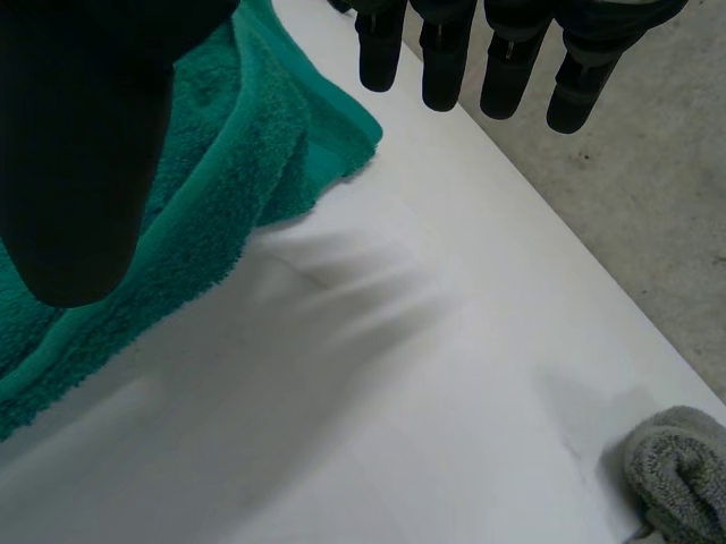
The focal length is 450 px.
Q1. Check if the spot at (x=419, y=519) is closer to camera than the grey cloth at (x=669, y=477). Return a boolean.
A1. true

